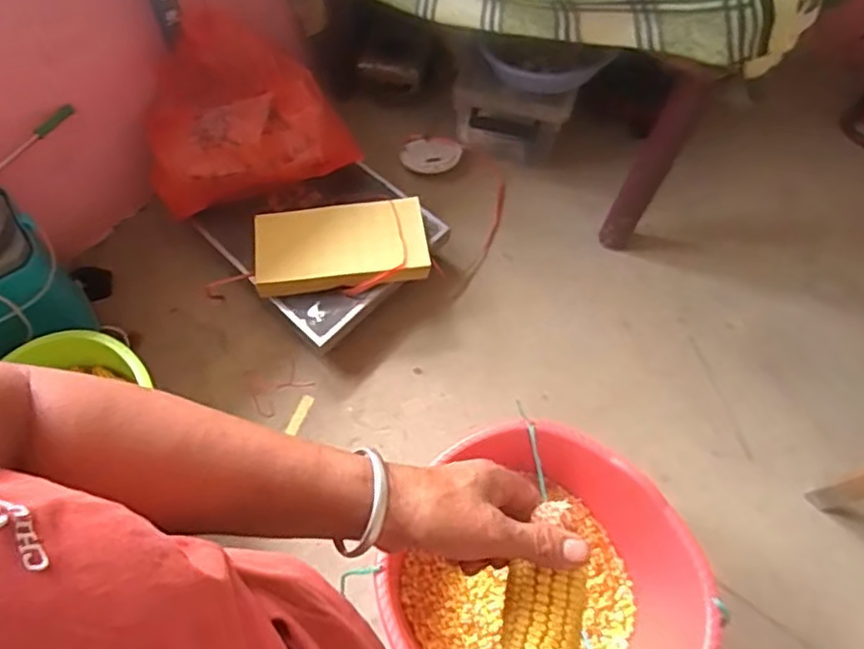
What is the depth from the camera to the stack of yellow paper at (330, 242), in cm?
146.5
